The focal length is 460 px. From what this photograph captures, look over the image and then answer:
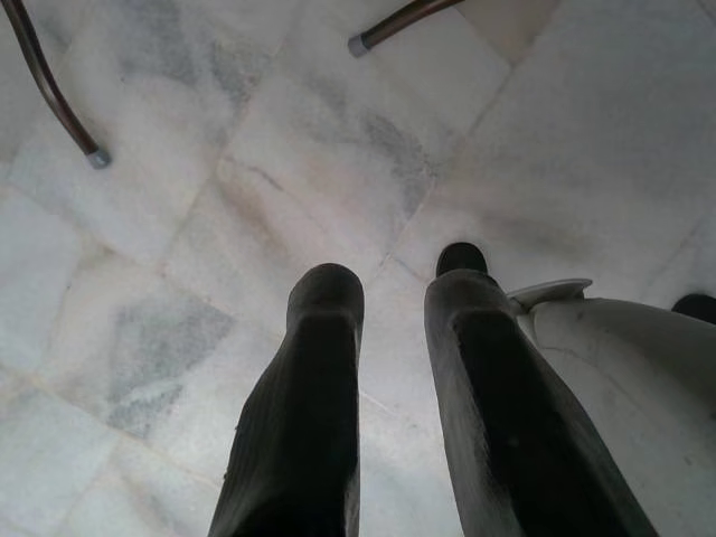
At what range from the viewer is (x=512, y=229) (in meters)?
0.583

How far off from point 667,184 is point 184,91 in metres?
0.631

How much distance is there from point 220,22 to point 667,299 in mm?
676

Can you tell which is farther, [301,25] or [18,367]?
[18,367]

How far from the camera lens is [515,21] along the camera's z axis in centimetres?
56.0

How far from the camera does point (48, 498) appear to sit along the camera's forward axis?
668 mm

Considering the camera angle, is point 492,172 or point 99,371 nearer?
point 492,172

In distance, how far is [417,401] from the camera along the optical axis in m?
0.610

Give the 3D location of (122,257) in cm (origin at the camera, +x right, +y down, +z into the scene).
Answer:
(-33.6, -1.3, 63.1)

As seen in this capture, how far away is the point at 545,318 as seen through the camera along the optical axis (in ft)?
0.811

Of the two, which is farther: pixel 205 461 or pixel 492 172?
pixel 205 461

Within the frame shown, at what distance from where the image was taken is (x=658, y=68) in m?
0.551

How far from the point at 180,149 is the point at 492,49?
1.396ft

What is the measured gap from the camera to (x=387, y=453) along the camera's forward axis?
2.025 feet

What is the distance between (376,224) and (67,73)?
1.529 feet

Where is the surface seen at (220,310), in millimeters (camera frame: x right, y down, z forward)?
(-196, 59, 626)

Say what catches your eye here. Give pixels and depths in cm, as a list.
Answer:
- tiled floor (168, 168): 61.4 cm

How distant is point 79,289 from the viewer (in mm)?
640
